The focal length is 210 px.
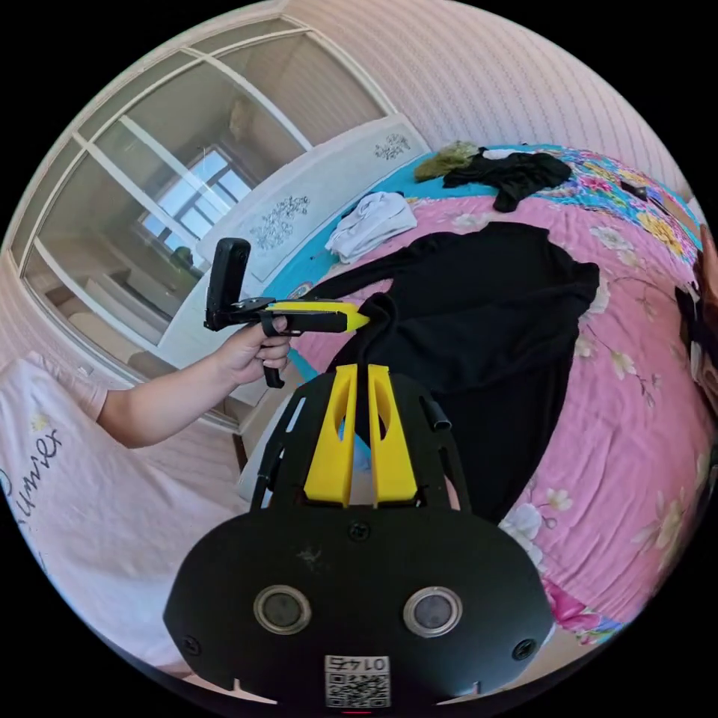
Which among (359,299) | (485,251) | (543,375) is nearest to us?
(543,375)

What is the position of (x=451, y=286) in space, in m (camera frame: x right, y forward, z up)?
(0.168, 0.349, 0.149)

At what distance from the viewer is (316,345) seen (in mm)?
497

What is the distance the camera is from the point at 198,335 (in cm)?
97.0

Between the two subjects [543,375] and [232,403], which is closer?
[543,375]

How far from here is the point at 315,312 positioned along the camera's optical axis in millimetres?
205

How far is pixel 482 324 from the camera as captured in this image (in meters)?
0.27

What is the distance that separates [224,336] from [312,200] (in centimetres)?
89.3

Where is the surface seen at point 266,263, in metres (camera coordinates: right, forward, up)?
(-0.465, 0.913, 0.518)

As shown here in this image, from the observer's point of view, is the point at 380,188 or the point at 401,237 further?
the point at 380,188

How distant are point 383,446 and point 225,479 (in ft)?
4.33

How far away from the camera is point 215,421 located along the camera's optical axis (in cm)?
126.1

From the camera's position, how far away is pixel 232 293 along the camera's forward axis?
0.718 feet

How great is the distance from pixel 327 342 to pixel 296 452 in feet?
1.38

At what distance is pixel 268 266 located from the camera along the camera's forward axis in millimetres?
925

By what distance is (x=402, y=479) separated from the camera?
0.06 m

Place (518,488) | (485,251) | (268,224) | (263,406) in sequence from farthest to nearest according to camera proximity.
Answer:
(263,406), (268,224), (485,251), (518,488)

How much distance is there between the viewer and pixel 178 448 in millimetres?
833

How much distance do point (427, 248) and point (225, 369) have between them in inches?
17.90

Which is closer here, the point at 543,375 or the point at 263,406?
the point at 543,375

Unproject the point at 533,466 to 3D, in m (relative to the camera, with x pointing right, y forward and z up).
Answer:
(0.191, 0.168, -0.108)

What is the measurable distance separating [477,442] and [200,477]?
123.5cm

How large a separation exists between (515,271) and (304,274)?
755 mm
